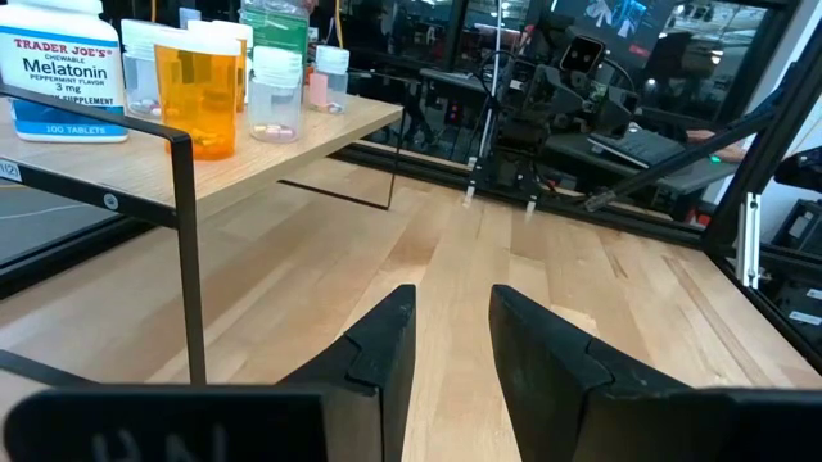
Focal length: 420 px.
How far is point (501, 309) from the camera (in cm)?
9.1
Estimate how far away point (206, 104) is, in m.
0.254
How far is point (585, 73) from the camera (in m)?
0.548
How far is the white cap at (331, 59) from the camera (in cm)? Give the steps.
Physical size ≈ 3.2 cm
Edges: (316, 57), (348, 62)
Size in the image = √((348 − 316)² + (62 − 57)²) = 32 px
Depth = focal length × physical size / size in the image = 420 × 3.2 / 32 = 42.0 cm
